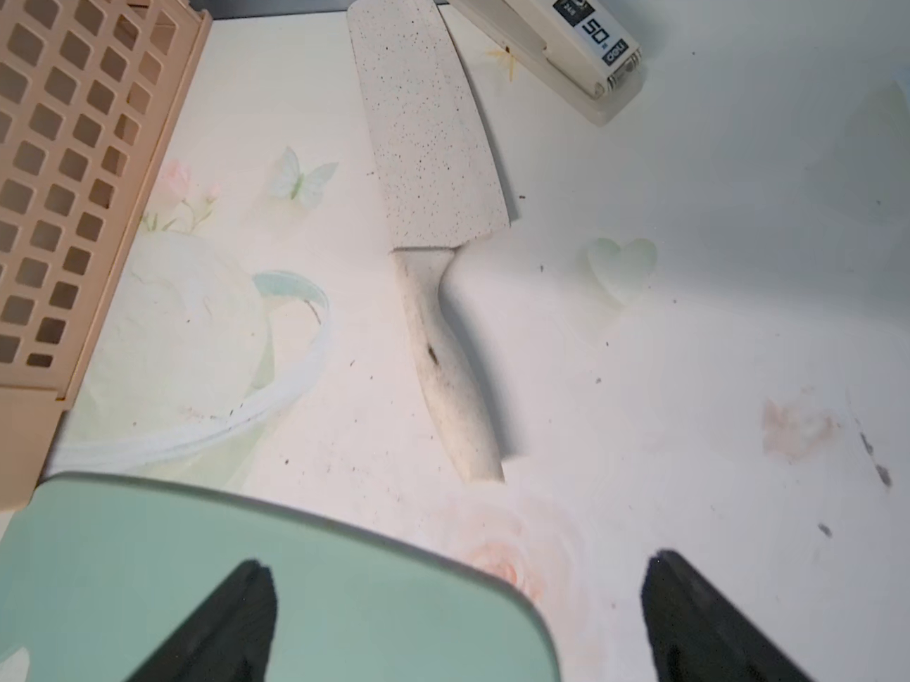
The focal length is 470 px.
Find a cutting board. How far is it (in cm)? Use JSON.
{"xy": [400, 630], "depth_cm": 23.2}
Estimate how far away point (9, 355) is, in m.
0.265
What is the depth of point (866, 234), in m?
0.225
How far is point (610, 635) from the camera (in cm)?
21.3
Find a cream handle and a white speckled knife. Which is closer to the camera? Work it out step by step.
Cream handle: at (451, 392), depth ≈ 22.8 cm
White speckled knife: at (433, 152), depth ≈ 28.3 cm
Comparison: 22.8 < 28.3
Closer to the camera: cream handle
